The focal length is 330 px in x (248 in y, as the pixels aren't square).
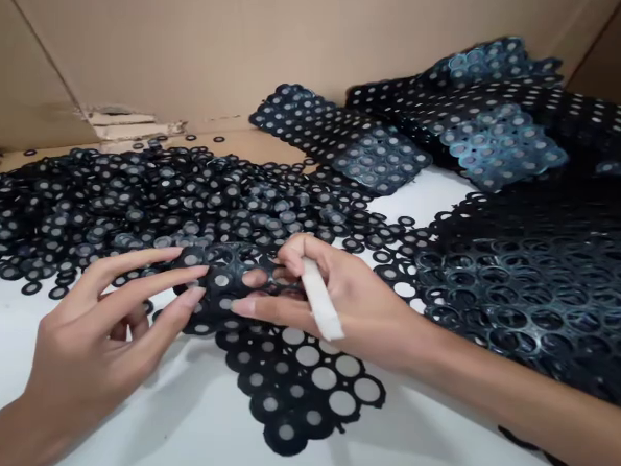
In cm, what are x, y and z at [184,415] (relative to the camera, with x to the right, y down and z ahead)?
(-9.5, 17.8, 25.8)

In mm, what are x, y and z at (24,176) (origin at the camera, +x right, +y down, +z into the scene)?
(-346, -87, 344)

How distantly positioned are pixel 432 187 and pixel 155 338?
1.295 ft

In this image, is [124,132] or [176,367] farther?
[124,132]

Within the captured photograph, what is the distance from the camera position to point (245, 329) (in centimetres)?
30.6

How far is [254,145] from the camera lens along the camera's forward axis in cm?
49.7

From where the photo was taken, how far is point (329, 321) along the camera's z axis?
0.209 meters

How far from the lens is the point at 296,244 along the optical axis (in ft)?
0.865

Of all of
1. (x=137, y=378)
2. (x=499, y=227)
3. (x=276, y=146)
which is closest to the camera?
(x=137, y=378)

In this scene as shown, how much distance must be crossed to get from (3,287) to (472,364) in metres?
0.414

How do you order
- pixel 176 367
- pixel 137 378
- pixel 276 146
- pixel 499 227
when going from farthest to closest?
pixel 276 146 → pixel 499 227 → pixel 176 367 → pixel 137 378

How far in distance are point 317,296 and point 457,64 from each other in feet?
1.710

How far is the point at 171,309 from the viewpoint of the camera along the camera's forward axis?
8.79 inches

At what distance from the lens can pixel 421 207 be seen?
436 mm

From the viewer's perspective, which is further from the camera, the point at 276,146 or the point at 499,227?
the point at 276,146

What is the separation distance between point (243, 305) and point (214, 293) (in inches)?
0.97

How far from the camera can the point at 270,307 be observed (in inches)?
9.31

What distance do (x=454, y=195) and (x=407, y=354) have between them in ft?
1.011

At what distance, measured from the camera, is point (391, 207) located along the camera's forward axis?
43.0cm

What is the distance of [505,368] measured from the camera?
0.227 meters

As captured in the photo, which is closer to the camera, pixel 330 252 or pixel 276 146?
pixel 330 252

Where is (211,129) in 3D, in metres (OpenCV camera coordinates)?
(-0.163, -0.227, 0.511)

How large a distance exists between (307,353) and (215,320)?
3.63 inches
